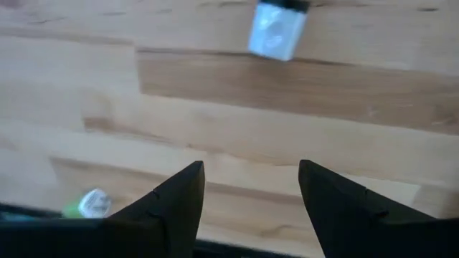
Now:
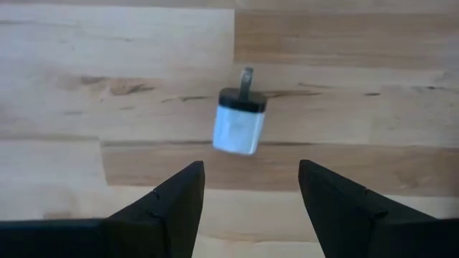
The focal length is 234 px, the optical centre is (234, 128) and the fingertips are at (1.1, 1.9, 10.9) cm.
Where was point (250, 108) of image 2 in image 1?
[291, 4]
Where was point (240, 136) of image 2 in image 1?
[276, 38]
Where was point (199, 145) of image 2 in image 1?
[233, 57]
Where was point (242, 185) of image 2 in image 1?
[270, 104]
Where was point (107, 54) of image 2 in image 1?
out of view
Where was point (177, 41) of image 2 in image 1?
out of view
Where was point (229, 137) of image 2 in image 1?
[265, 38]
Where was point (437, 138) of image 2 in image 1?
out of view
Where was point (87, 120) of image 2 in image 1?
[123, 22]
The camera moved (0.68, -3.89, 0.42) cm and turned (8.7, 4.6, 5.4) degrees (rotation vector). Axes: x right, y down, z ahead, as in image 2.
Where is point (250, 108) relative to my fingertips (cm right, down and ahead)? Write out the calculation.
Same point in image 1: (291, 4)
Lens distortion: small
Without the rotation = (291, 4) rotated by (-8.7, -4.6, -5.4) degrees = (259, 44)
Parallax in y = 44 - 108 = -64 px
Pixels from centre = 44 - 128 = -84 px
Depth = (focal length * move down - pixels from centre * move ahead) / parallax = (234 * (-3.89) - (-84) * 0.42) / (-64) = (-910.26 - (-35.28)) / (-64) = -874.98 / (-64) = 13.7 cm
Right of the camera = (x - centre x) * depth / focal length = (250 - 234) * 13.7 / 234 = 0.9 cm
Down from the camera = (y - centre y) * depth / focal length = (108 - 128) * 13.7 / 234 = -1.2 cm
Offset = (right, down, depth) - fingertips = (0.9, -1.2, 13.7) - (1.1, 1.9, 10.9) = (-0.2, -3.1, 2.8) cm
Between the fingers? no
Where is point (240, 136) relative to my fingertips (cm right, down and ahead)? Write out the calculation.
Same point in image 1: (276, 38)
Lens distortion: small
Without the rotation = (276, 38) rotated by (-8.7, -4.6, -5.4) degrees = (249, 75)
Parallax in y = 75 - 136 = -61 px
Pixels from centre = 75 - 128 = -53 px
Depth = (focal length * move down - pixels from centre * move ahead) / parallax = (234 * (-3.89) - (-53) * 0.42) / (-61) = (-910.26 - (-22.26)) / (-61) = -888 / (-61) = 14.6 cm
Right of the camera = (x - centre x) * depth / focal length = (240 - 234) * 14.6 / 234 = 0.4 cm
Down from the camera = (y - centre y) * depth / focal length = (136 - 128) * 14.6 / 234 = 0.5 cm
Offset = (right, down, depth) - fingertips = (0.4, 0.5, 14.6) - (1.1, 1.9, 10.9) = (-0.7, -1.4, 3.7) cm
Between the fingers? no
